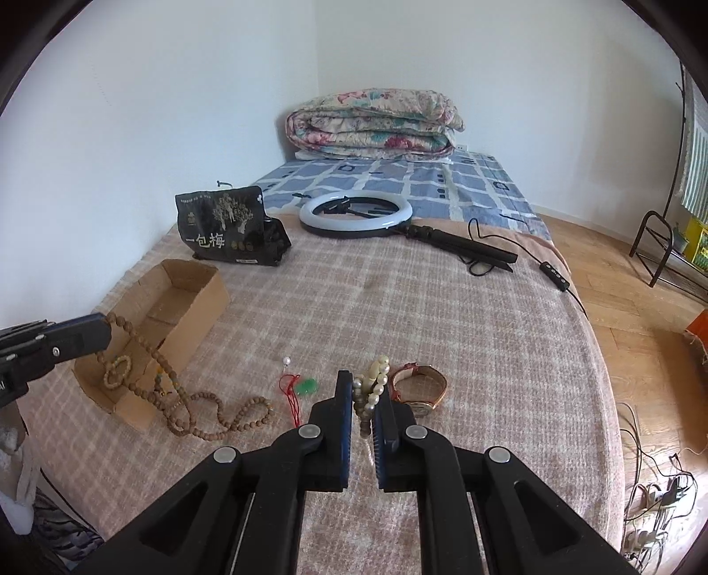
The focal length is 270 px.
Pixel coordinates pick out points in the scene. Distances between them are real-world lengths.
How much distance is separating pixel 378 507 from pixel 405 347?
18.8 centimetres

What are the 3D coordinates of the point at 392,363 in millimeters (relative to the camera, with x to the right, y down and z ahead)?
(42, 65, 310)

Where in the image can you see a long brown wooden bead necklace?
(207,412)

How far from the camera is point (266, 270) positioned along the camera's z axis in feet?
1.497

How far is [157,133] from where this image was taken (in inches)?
18.58

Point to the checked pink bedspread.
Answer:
(442,309)

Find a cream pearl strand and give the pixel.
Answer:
(370,390)

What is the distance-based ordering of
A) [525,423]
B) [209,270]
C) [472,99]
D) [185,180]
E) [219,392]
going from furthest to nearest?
1. [472,99]
2. [185,180]
3. [209,270]
4. [219,392]
5. [525,423]

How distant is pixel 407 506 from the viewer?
0.194 m

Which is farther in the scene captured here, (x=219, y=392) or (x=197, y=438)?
(x=219, y=392)

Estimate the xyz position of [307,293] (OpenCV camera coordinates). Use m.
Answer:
(-0.074, -0.020, 0.405)

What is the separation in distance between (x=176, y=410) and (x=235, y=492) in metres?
0.293

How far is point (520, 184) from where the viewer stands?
132.4 cm

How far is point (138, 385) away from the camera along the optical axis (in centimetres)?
22.5

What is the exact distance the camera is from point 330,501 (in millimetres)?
201

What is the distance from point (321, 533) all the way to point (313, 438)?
0.192 m

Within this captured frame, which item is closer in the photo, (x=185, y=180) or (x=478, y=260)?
(x=478, y=260)

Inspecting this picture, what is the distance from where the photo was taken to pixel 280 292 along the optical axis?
0.412 m

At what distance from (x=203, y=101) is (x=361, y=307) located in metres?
0.845

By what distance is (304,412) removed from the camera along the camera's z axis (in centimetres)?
27.1
